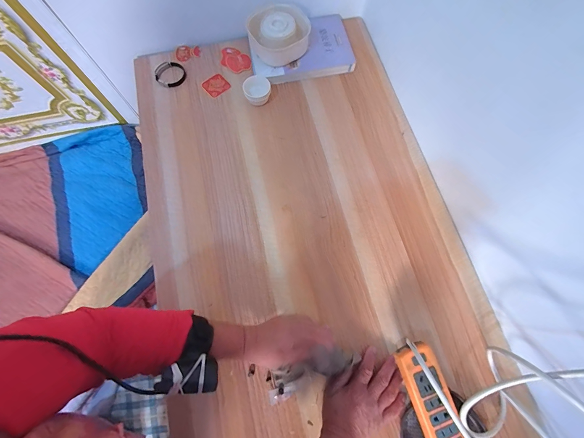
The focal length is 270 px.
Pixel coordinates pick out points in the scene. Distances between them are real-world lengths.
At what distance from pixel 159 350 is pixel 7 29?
0.775 m

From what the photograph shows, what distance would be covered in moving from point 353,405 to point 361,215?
32.7 cm

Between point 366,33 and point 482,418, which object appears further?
point 366,33

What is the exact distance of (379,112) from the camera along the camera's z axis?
62.6cm

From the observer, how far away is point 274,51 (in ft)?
2.044

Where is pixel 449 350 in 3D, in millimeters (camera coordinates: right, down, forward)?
(276, 231, 472)

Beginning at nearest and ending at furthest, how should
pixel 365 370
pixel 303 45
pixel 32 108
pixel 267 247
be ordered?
pixel 365 370, pixel 267 247, pixel 303 45, pixel 32 108

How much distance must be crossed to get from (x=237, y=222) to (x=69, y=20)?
0.756 meters

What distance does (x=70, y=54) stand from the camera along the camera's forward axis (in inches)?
26.08

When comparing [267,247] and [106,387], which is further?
[106,387]

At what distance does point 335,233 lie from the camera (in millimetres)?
537

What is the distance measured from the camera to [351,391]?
0.423m

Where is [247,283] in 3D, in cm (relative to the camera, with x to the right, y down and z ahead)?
(-8.4, 12.1, 50.9)

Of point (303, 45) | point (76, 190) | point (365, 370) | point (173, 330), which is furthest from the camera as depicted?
point (76, 190)

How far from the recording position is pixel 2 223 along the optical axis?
0.859 meters

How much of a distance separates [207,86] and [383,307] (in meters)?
0.632

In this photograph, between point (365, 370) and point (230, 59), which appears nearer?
point (365, 370)

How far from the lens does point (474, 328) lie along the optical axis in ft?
1.592

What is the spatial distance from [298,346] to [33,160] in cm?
111.0

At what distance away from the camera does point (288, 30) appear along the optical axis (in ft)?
1.980

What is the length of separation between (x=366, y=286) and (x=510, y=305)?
0.232 meters

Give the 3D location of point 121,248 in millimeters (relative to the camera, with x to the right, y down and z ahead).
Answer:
(-477, 83, 754)

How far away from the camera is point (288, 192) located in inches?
22.14
